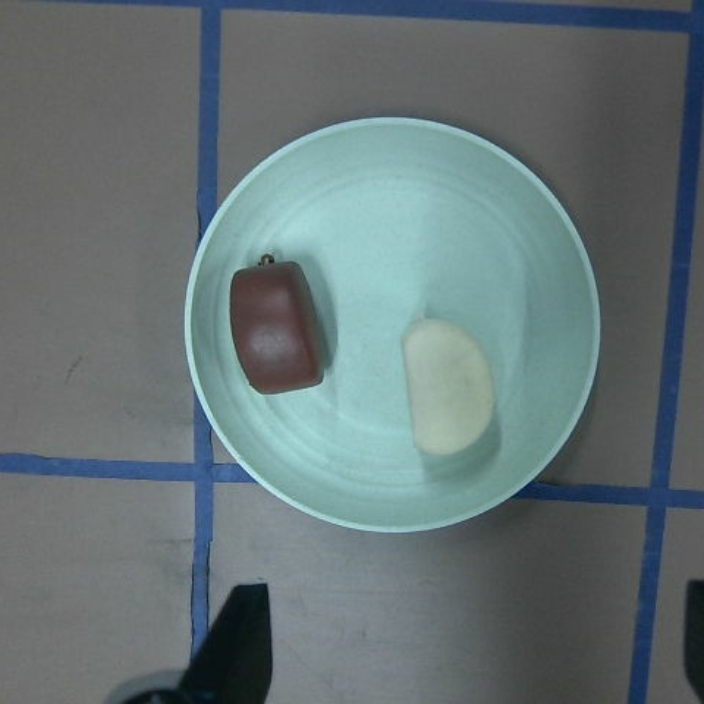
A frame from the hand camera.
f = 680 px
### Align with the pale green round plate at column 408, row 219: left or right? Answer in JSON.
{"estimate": "left"}

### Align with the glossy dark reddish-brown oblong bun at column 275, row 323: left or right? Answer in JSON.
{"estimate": "left"}

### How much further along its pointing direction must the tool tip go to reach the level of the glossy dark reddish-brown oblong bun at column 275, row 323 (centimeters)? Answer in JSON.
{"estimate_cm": 15.8}

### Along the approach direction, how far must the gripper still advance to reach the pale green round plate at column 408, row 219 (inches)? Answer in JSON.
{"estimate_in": 7.6}

